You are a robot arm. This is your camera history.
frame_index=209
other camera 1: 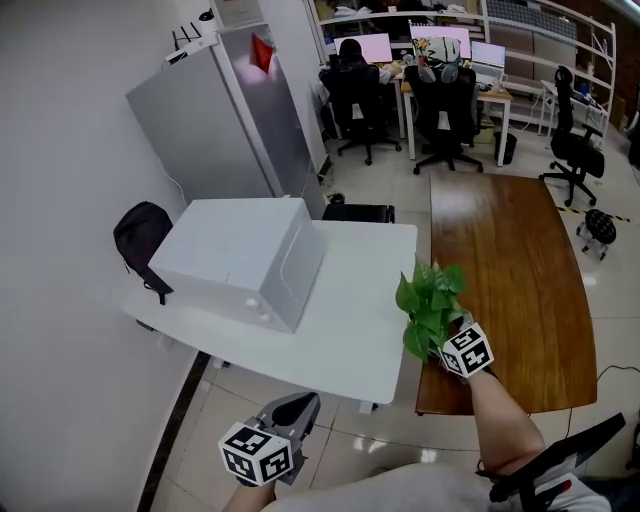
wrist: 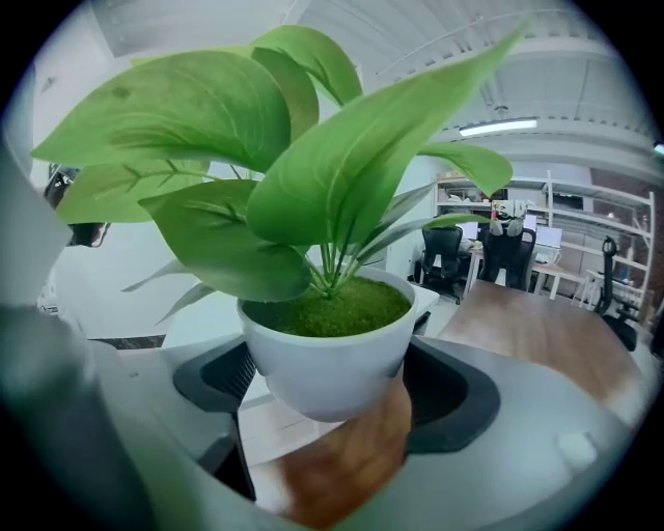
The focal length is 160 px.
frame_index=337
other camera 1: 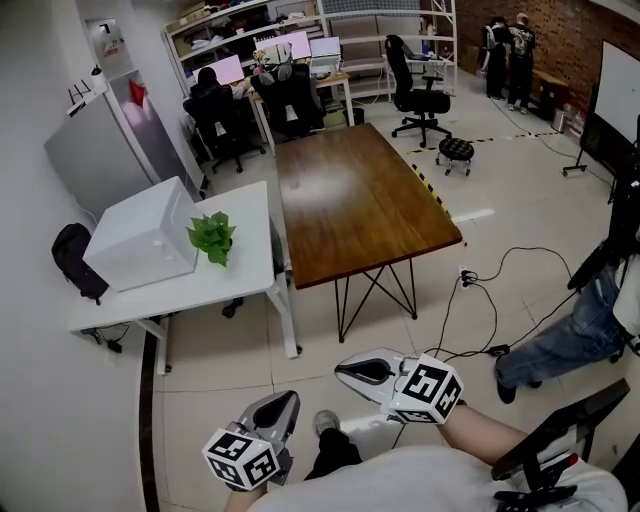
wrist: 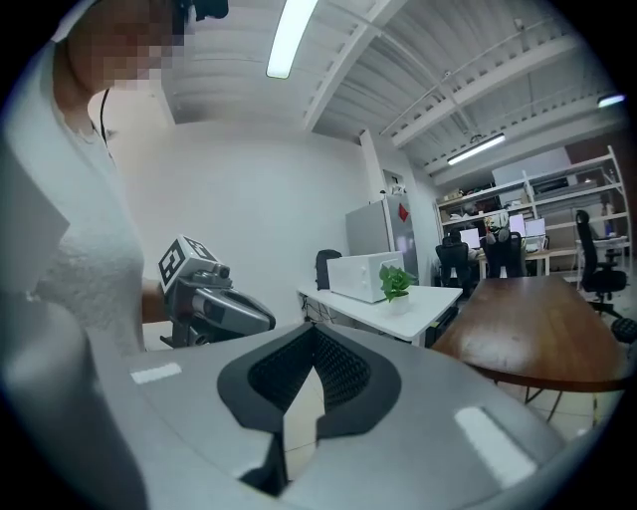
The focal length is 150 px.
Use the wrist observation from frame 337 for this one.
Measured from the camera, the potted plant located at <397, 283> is 56.0 cm away.
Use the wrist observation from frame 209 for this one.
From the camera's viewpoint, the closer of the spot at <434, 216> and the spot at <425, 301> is the spot at <425, 301>.
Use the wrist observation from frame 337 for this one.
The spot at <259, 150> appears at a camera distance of 148.7 cm.
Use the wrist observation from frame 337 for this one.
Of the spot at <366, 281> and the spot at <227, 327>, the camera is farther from the spot at <366, 281>.
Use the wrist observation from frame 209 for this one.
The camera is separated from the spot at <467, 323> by 27.8 cm.
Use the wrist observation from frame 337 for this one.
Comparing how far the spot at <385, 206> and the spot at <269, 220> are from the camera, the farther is the spot at <269, 220>.
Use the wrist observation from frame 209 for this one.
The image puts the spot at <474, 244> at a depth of 168.1 cm.
